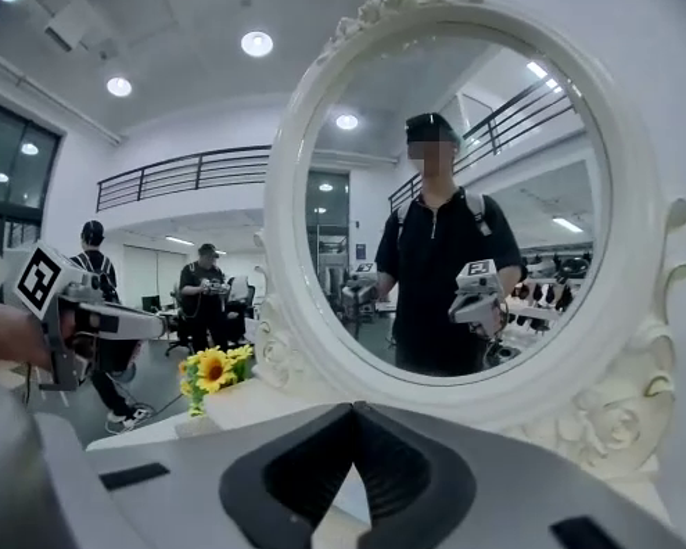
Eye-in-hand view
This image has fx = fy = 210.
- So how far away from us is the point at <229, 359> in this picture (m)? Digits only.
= 0.417
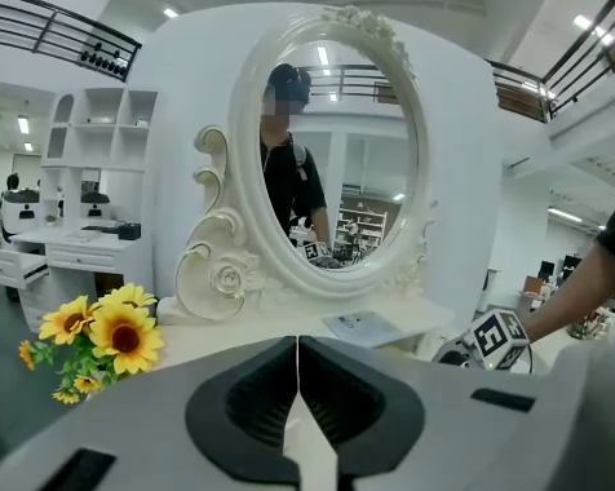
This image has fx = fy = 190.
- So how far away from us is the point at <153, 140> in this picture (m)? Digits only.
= 1.107
